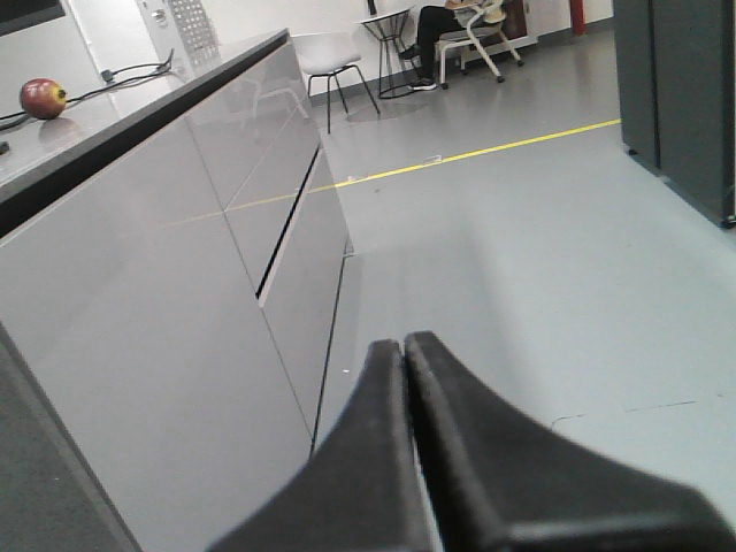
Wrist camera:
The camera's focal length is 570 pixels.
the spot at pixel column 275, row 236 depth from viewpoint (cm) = 129
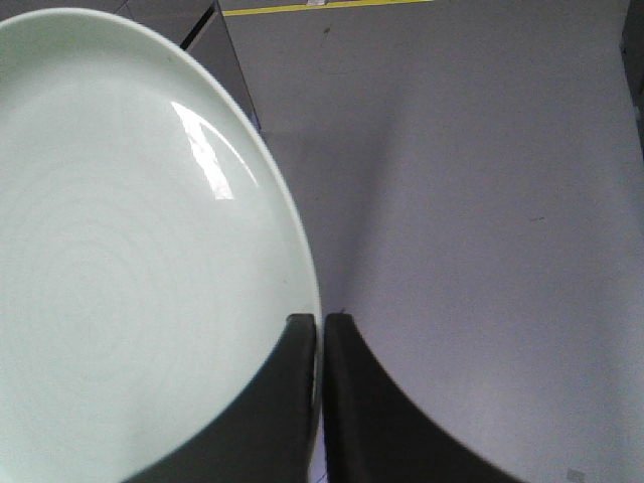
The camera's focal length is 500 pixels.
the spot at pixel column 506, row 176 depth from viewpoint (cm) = 149
